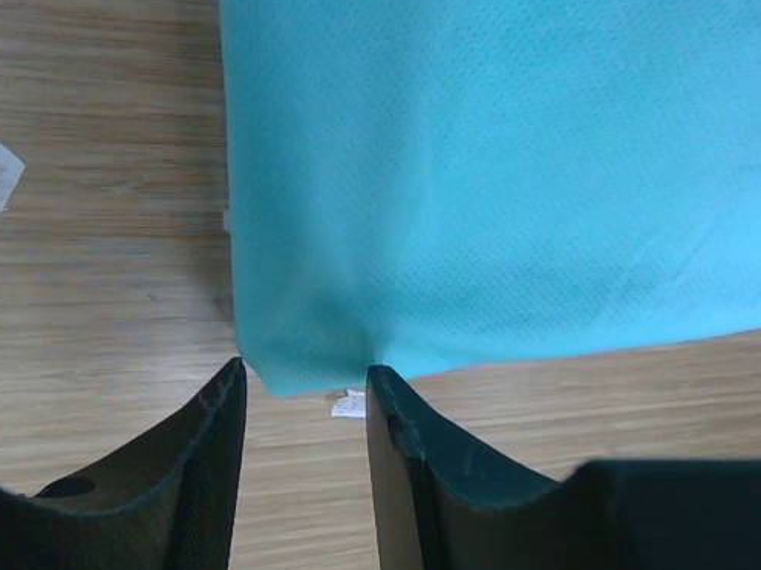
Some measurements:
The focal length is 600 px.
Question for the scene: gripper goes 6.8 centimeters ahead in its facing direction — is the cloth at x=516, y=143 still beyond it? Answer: No
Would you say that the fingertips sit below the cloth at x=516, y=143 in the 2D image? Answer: Yes
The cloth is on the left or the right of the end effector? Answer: Right
